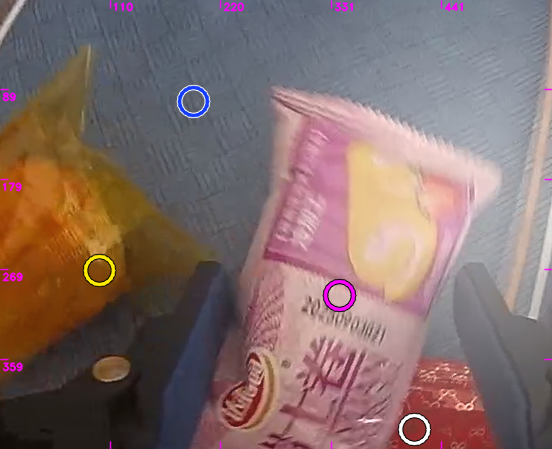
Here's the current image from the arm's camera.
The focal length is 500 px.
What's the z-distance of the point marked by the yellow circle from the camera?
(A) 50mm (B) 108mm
B
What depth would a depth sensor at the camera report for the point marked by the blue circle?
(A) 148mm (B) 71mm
A
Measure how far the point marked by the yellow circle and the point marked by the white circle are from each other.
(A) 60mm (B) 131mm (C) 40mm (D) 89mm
D
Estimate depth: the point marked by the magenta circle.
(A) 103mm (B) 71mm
A
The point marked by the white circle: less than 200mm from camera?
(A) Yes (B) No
A
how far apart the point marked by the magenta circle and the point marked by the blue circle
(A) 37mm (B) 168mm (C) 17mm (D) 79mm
D
